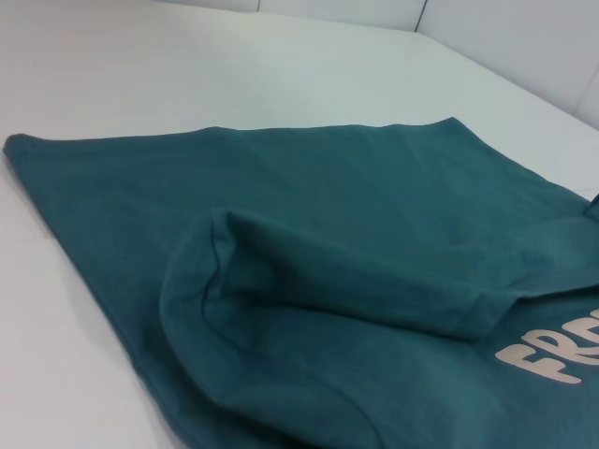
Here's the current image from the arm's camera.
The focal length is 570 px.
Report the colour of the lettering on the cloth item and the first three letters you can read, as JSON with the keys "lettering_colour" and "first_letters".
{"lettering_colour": "cream", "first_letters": "FRE"}
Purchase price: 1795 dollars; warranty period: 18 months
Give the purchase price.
1795 dollars
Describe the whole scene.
A dark teal garment, which looks like a shirt, lies partly folded on a smooth white surface. Light-coloured printed letters show on it at the right edge of the view. The background is pale and mostly bare.
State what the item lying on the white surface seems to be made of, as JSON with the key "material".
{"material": "fabric"}
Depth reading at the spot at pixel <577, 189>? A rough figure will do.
65 centimeters
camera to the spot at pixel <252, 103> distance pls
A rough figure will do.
61 centimeters
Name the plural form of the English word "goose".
Geese
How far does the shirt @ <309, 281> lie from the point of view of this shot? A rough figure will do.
33 centimeters
